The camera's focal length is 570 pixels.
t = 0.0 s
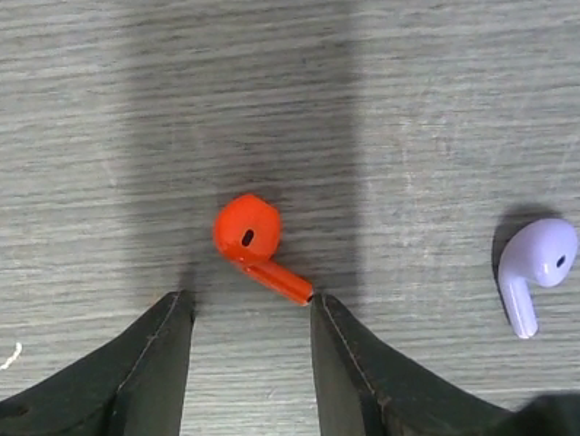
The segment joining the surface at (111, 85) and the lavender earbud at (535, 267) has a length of 105 mm.
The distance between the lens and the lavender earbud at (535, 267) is 134 mm.
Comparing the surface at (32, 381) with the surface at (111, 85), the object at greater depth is the surface at (32, 381).
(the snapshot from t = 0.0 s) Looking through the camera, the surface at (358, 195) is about 138 mm away.
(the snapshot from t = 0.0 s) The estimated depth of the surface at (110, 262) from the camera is 144 mm.
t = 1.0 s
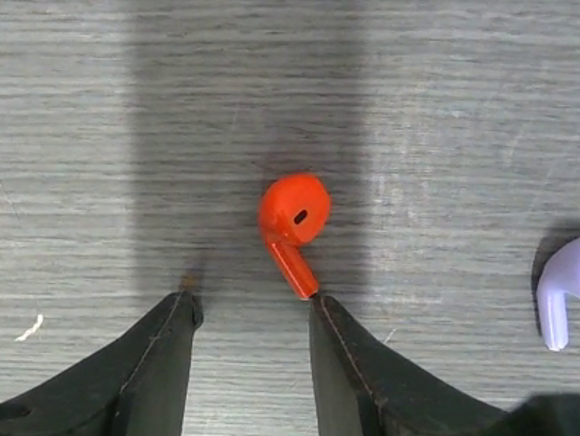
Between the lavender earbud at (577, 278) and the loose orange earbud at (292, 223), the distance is 68 mm.
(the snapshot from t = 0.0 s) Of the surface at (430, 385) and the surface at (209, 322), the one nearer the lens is the surface at (430, 385).
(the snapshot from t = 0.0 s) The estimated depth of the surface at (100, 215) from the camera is 139 mm.
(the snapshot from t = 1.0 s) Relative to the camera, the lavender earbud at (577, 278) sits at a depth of 137 mm.
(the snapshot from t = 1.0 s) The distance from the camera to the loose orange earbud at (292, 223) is 134 mm.
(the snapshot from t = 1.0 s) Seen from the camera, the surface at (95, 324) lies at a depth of 151 mm.
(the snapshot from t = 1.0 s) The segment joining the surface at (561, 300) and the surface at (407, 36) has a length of 76 mm.
